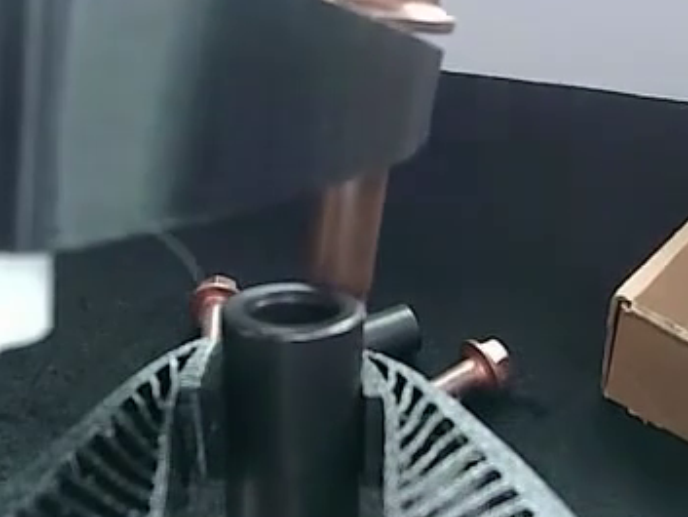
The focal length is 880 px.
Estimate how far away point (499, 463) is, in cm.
10.2
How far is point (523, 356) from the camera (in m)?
0.303
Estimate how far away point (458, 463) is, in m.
0.103
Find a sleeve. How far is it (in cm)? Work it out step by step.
Position in the image: (287, 432)
Opposite edges: (225, 431), (363, 433)
Apparent size = sqrt((363 - 225)^2 + (433 - 431)^2) = 138 px
Real size: about 1.9 cm
Depth = focal length * real size / apparent size = 880 * 1.9 / 138 = 12.1 cm
